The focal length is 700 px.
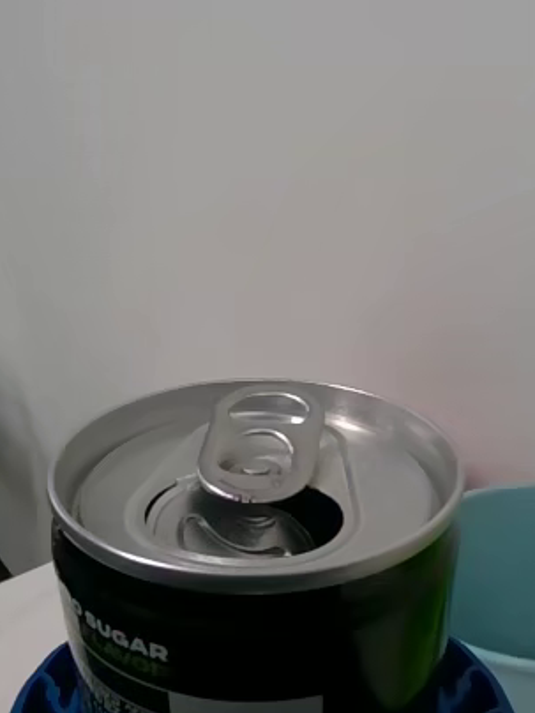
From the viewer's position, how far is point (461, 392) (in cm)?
46.9

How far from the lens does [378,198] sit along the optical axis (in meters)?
0.488

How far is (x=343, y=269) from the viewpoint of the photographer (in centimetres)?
53.6

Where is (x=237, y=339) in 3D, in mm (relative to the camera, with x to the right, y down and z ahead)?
(-30, -16, 695)

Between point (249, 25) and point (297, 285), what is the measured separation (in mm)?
203

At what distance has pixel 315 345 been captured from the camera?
0.592 meters

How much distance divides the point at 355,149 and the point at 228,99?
16.1 cm

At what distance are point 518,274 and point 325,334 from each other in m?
0.195

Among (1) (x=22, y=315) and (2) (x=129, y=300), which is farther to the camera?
(1) (x=22, y=315)

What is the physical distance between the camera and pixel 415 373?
1.642 feet

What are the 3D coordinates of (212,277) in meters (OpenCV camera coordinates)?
(-0.055, -0.077, 0.702)

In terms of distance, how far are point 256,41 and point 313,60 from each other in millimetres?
71

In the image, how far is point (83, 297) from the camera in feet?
3.398

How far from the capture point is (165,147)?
71.4 centimetres

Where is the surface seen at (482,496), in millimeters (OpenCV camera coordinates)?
(123, 80, 393)

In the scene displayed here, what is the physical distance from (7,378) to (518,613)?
56.11 inches

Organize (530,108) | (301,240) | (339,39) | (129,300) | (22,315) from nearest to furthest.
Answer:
(530,108), (339,39), (301,240), (129,300), (22,315)

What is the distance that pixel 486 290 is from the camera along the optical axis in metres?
0.432

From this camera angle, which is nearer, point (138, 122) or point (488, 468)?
point (488, 468)

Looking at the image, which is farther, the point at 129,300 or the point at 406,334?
the point at 129,300

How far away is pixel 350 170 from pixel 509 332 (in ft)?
0.545

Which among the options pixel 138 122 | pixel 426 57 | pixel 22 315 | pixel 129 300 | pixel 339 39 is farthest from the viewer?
pixel 22 315

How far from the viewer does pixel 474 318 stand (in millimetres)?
445
